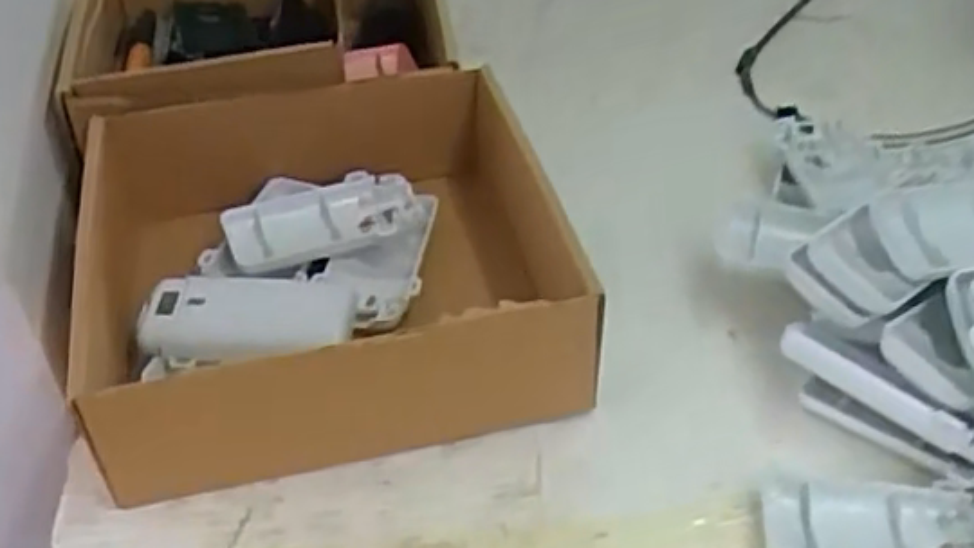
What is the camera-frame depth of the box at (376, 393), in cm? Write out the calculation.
Opposite edges: (72, 285), (603, 289)
Real span across the line of sight ~ 25.1 cm
Span in pixels = sqrt((603 - 72)**2 + (289 - 285)**2) = 531 px
Focal length ~ 1040 px
Depth = focal length * real span / span in pixels = 1040 * 25.1 / 531 = 49.2 cm
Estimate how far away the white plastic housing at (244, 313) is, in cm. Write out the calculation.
Opposite edges: (138, 319), (353, 324)
Real span across the line of sight ~ 9.9 cm
Span in pixels = sqrt((353 - 138)**2 + (324 - 319)**2) = 215 px
Depth = focal length * real span / span in pixels = 1040 * 9.9 / 215 = 47.9 cm
